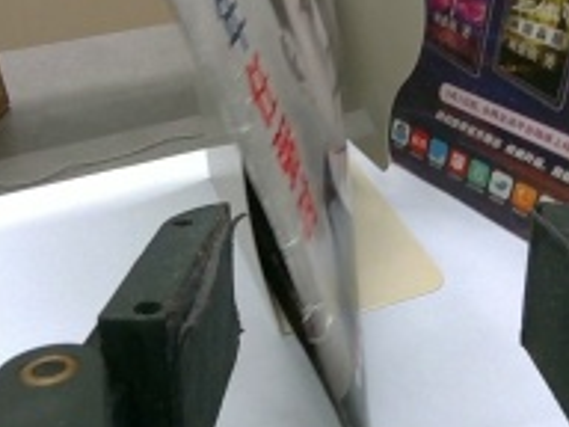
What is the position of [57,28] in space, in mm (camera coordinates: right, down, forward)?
(-500, -412, 1458)

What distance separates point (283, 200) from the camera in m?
0.169

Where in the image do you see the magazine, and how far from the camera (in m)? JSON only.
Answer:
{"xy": [303, 191], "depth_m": 0.187}

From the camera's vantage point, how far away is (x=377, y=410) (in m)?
0.248

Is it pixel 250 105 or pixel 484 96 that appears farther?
pixel 484 96

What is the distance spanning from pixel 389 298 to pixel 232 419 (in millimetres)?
92

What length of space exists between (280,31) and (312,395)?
0.142 metres

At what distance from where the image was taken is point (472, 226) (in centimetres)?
33.5

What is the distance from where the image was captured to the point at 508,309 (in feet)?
0.938

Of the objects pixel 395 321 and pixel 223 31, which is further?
pixel 395 321

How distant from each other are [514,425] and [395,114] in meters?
0.198

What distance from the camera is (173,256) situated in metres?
0.088

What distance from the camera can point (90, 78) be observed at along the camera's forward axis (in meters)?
2.112

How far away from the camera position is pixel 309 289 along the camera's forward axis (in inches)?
7.20

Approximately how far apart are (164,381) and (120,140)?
1773 mm

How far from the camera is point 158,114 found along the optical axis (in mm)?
1898

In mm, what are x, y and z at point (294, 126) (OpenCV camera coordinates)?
(3, -26, 192)

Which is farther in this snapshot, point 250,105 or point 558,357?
point 250,105
